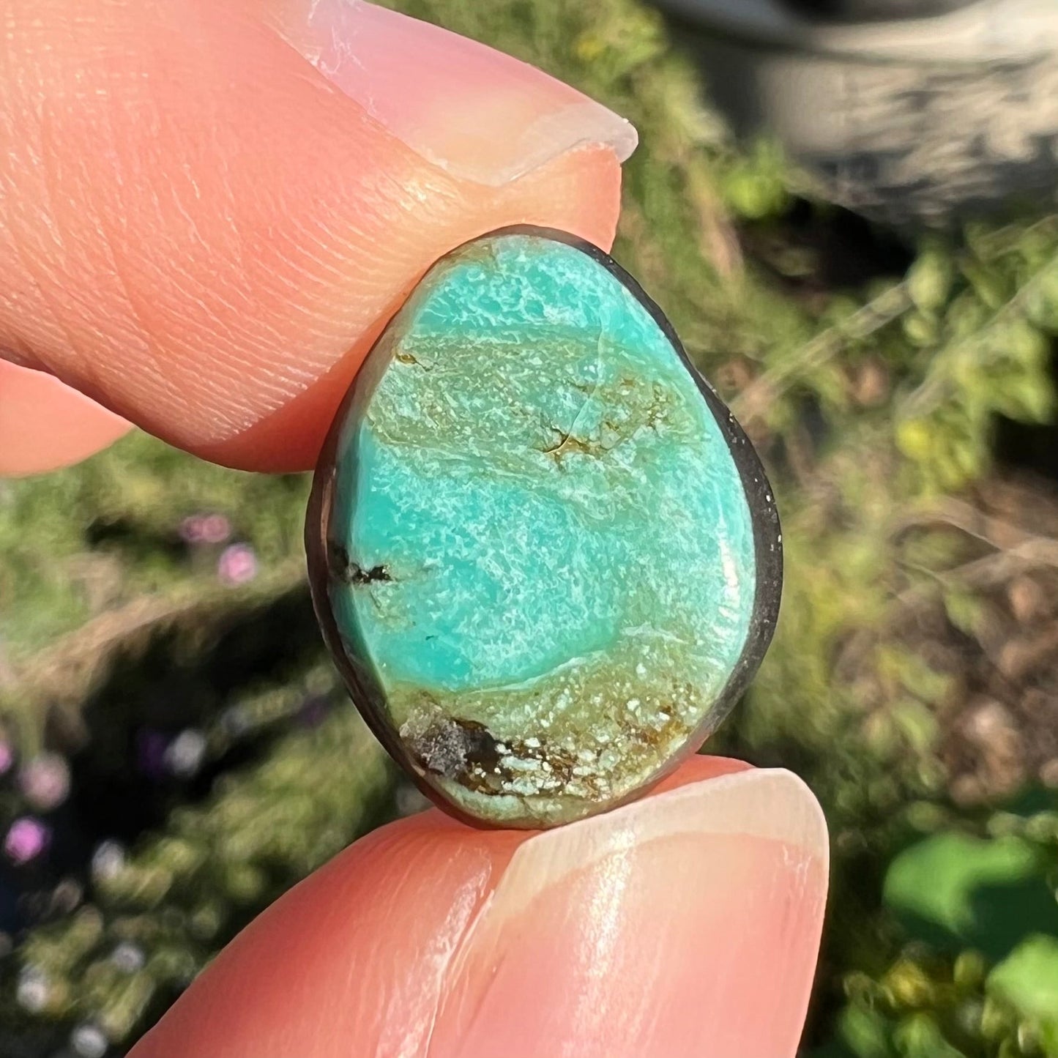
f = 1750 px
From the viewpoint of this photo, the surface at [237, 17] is 61 mm away.
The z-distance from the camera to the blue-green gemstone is 56 mm.
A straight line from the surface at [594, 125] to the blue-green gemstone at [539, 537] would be 17 mm long.
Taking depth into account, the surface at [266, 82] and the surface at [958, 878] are 40 mm apart.
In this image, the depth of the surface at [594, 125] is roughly 64 mm.
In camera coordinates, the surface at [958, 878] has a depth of 69 mm.
